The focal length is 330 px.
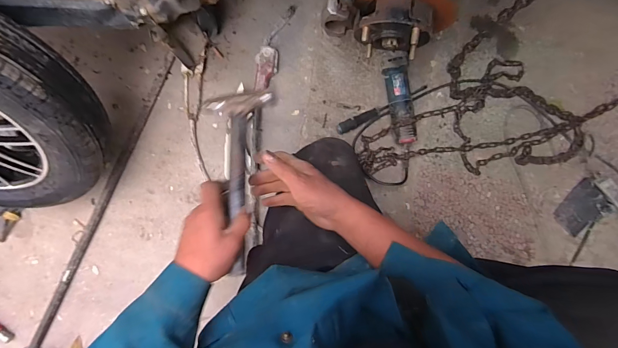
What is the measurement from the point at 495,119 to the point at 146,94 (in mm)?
917

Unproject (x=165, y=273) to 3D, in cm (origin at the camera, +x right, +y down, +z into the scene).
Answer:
(-17.8, 12.3, 41.7)

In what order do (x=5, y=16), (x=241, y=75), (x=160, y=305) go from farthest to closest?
(x=241, y=75)
(x=5, y=16)
(x=160, y=305)

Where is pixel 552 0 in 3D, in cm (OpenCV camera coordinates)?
(60.6, -43.1, 83.2)

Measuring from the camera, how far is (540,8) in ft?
2.766

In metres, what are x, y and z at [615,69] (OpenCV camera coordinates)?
(0.843, -0.289, 0.921)

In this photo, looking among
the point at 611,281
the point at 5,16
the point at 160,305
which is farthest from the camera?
the point at 5,16

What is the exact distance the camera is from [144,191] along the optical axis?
890 millimetres

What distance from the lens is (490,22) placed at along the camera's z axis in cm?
85.8

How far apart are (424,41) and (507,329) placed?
18.20 inches

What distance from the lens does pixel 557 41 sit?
87.6 centimetres

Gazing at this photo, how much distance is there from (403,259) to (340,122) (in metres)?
0.488

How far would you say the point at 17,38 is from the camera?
0.547 metres

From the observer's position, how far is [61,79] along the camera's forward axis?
0.597m

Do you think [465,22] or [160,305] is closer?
[160,305]

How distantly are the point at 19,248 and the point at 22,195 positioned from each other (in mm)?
265

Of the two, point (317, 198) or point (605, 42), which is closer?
point (317, 198)

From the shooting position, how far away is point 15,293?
0.928 metres

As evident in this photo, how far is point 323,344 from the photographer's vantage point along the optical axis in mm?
213

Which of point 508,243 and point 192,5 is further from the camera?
point 508,243

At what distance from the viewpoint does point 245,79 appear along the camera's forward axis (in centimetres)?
84.7

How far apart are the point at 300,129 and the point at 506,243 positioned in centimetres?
63.7

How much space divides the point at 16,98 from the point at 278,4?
0.586 m
